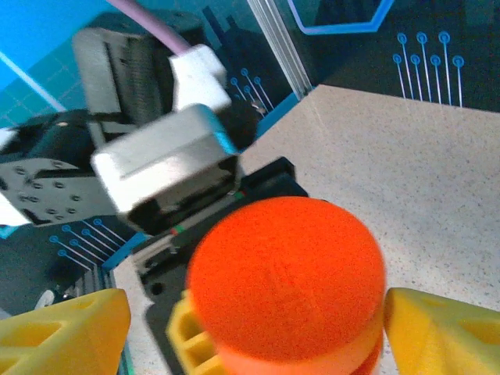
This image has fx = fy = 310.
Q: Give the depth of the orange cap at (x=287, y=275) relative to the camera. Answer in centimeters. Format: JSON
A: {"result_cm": 7.6}
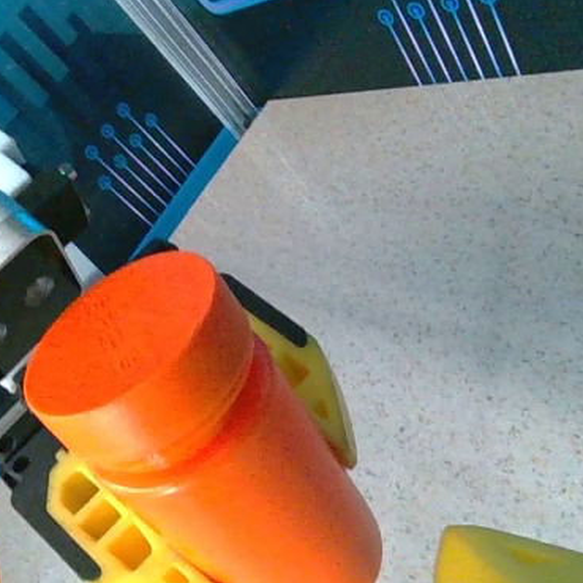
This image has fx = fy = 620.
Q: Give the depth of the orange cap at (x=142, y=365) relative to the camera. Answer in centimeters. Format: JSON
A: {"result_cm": 11.3}
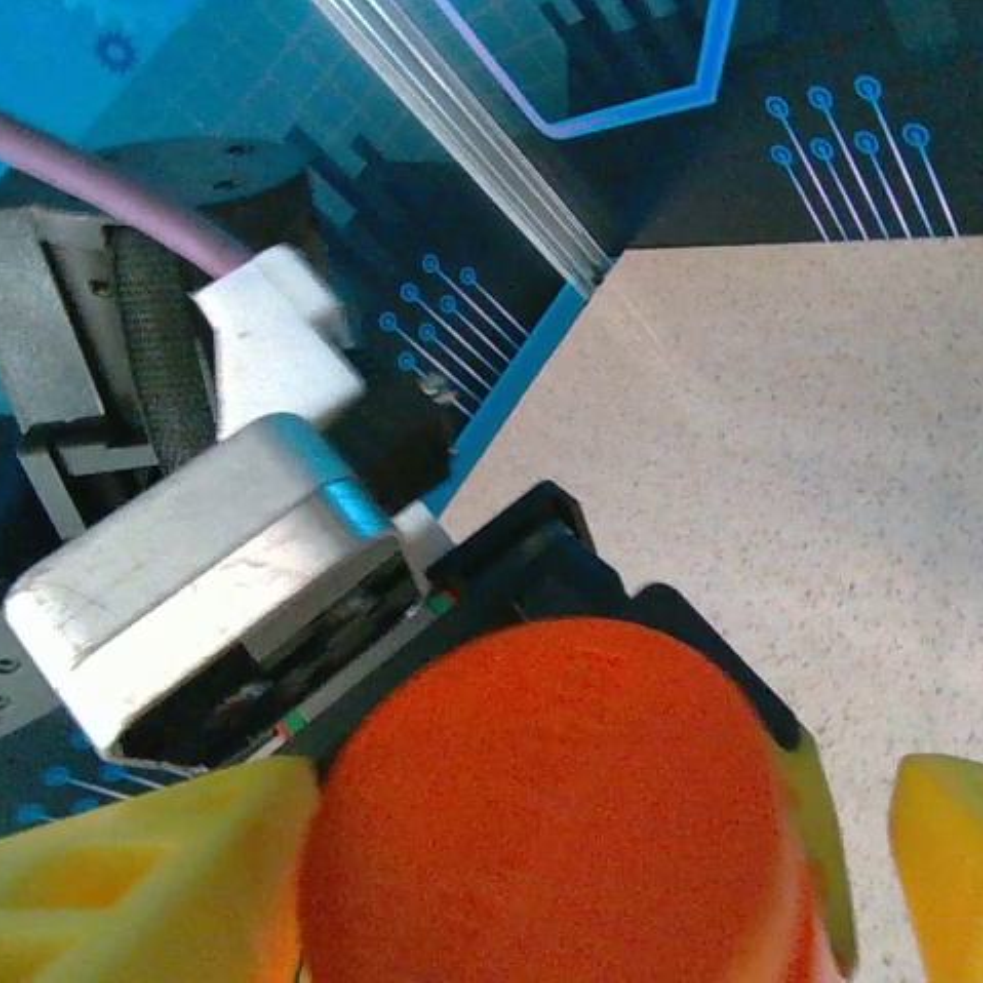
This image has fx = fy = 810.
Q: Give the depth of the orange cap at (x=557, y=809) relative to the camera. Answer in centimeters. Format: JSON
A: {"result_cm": 7.8}
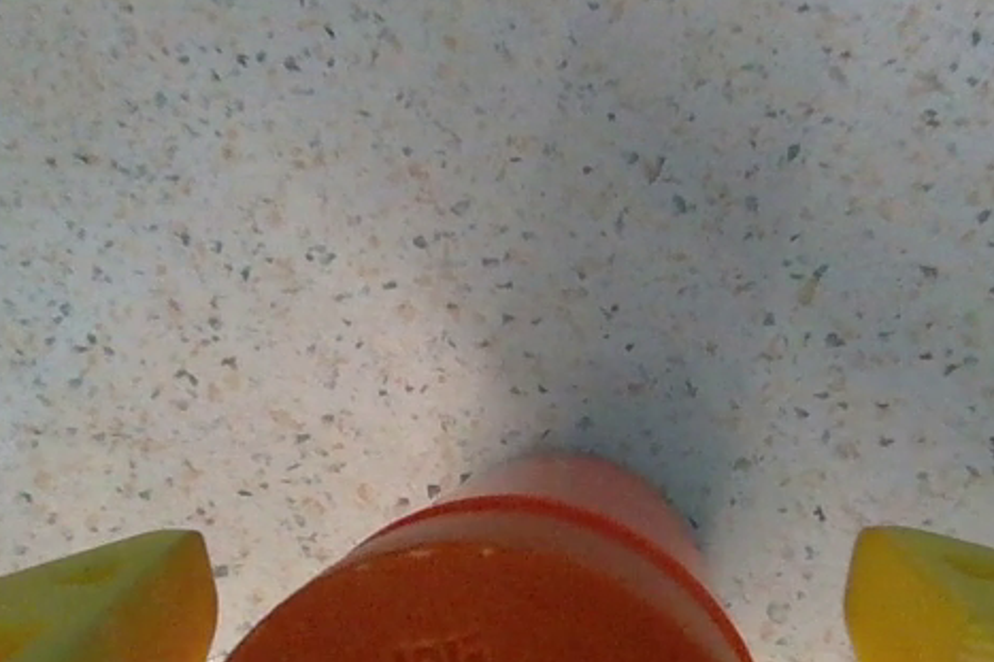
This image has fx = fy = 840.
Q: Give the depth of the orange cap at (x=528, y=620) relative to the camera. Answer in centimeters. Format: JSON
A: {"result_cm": 6.4}
